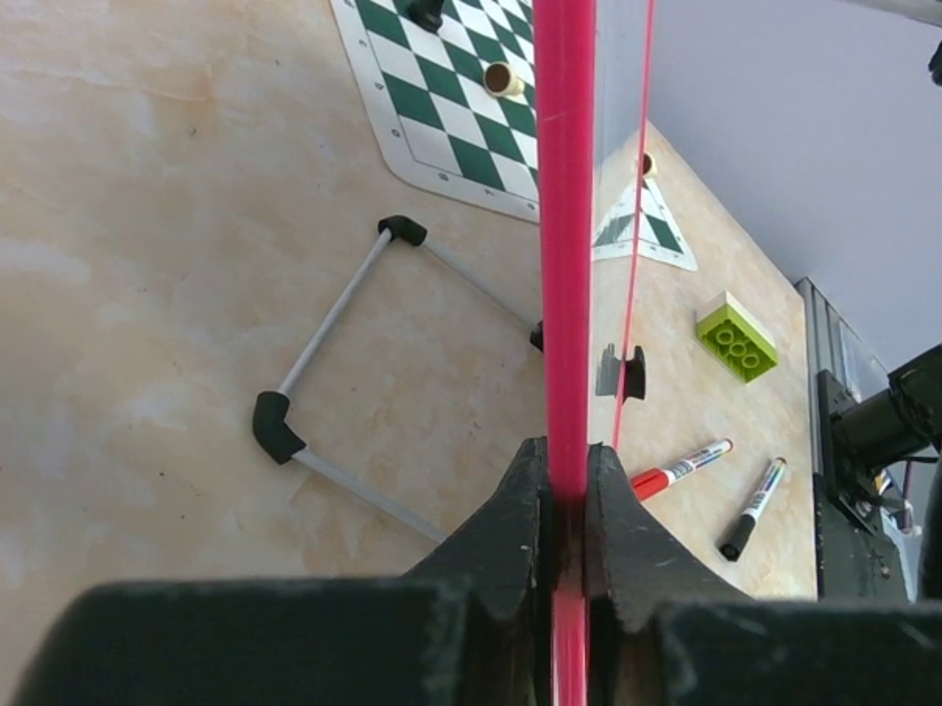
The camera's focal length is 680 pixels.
Question: Which side would I find the marker near (764, 490) on relative to my fingers, left or right?
Answer: right

Question: Give the depth of the board near (457, 141) relative to the camera. Report lengths in meters. Just the number.
Answer: 0.429

Question: What is the forward (approach-axis) distance from the jaw tips to the marker near (764, 490) in meters? Just the number.
Answer: 0.156

Question: Does reaching the board near (457, 141) mean moving the hand left or right?
Answer: left

